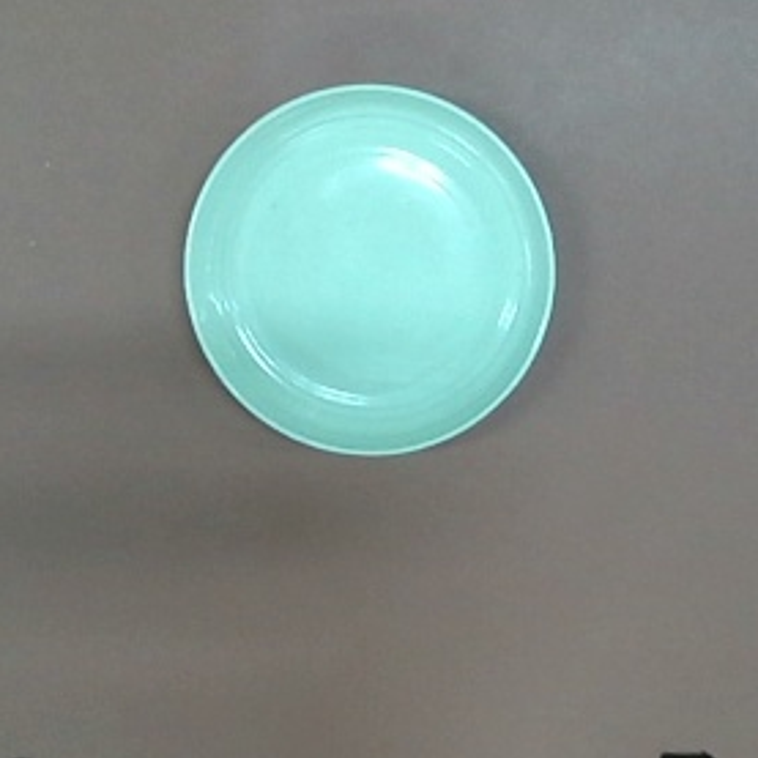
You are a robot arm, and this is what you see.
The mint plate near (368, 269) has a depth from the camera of 58.6cm.
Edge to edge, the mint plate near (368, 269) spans 19.9cm.
